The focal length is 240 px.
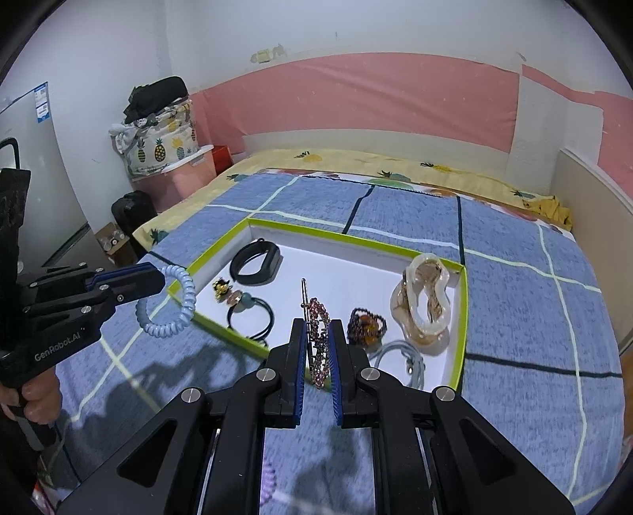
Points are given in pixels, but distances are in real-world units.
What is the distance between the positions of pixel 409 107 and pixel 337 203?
41.56 inches

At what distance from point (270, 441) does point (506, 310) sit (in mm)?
260

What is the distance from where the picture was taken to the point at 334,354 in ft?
0.294

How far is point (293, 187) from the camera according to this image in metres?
0.442

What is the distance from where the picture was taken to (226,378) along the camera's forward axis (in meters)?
0.184

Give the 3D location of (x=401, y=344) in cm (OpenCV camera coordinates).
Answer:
(7.3, 6.5, 18.9)

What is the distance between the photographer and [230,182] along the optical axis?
121.5 centimetres

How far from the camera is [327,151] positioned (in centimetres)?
139.1

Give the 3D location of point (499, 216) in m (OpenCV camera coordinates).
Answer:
(0.306, -0.082, 0.313)

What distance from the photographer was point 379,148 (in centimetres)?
122.6

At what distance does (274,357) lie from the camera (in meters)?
0.089

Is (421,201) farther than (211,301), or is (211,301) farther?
(421,201)

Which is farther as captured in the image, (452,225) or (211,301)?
(452,225)

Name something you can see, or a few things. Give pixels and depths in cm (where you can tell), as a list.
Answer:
- beaded pink hair clip (319, 336)
- brown beaded tie (365, 323)
- purple spiral tie (267, 485)
- grey tie (399, 354)
- pink bin (180, 184): 117.9 cm
- black band (255, 263)

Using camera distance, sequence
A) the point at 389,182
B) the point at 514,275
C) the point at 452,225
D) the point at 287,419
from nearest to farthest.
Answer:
1. the point at 287,419
2. the point at 514,275
3. the point at 452,225
4. the point at 389,182

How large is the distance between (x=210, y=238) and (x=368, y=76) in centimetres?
121.0

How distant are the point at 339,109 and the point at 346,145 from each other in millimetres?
226

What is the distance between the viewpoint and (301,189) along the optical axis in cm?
43.5
